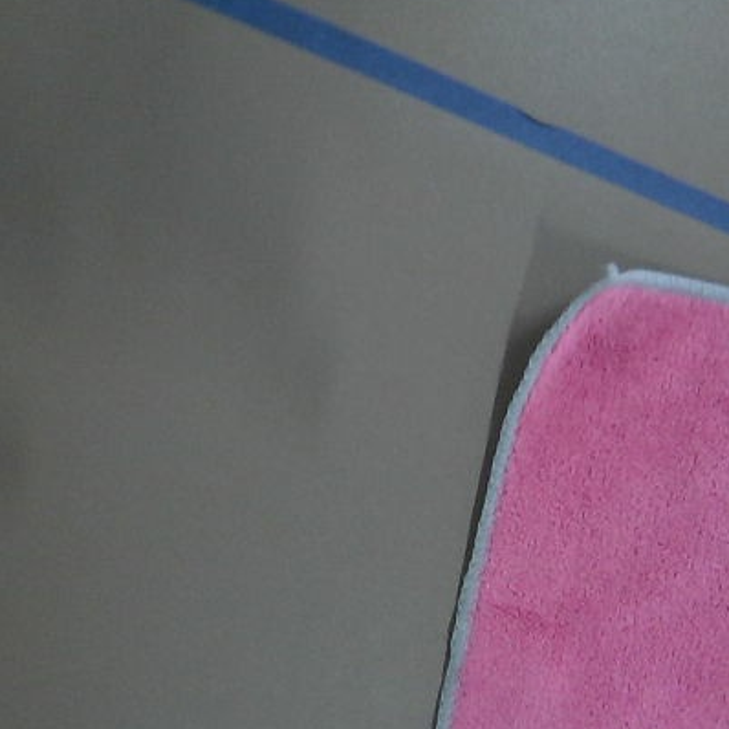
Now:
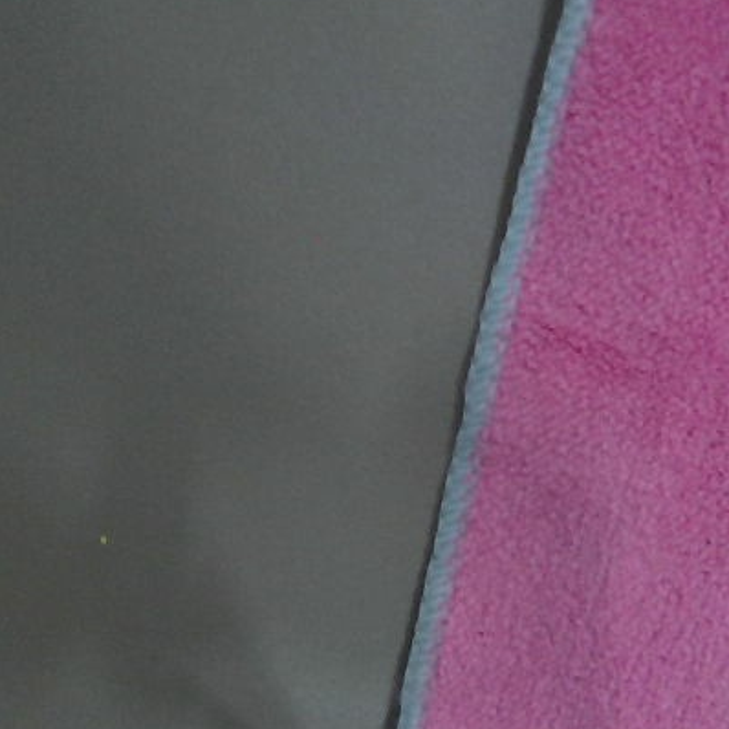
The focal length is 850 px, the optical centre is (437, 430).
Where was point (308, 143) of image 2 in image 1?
[361, 523]
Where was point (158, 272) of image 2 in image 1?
[281, 602]
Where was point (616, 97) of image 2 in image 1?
[529, 478]
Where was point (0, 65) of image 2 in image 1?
[197, 505]
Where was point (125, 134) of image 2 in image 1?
[263, 532]
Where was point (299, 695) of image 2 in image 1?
out of view
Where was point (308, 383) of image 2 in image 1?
[363, 651]
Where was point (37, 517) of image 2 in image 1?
out of view
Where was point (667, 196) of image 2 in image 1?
[560, 526]
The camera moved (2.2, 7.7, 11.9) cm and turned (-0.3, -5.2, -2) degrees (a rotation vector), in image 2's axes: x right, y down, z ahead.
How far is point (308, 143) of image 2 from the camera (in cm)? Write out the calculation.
In image 1: (361, 523)
Lens distortion: small
Corrected for the turn = (361, 523) rotated by (0.3, 5.2, 2) degrees = (435, 517)
Shift in y = 517 - 143 = 374 px
Pixels from centre = 517 - 430 = 87 px
Depth = (focal length * move down - pixels from centre * move ahead) / shift = (850 * 7.7 - 87 * 11.9) / 374 = (6545 - 1035.3) / 374 = 5509.7 / 374 = 14.7 cm
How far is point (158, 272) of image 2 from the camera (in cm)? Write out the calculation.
In image 1: (281, 602)
Lens distortion: small
Corrected for the turn = (281, 602) rotated by (0.3, 5.2, 2) degrees = (354, 591)
Shift in y = 591 - 272 = 319 px
Pixels from centre = 591 - 430 = 161 px
Depth = (focal length * move down - pixels from centre * move ahead) / shift = (850 * 7.7 - 161 * 11.9) / 319 = (6545 - 1915.9) / 319 = 4629.1 / 319 = 14.5 cm
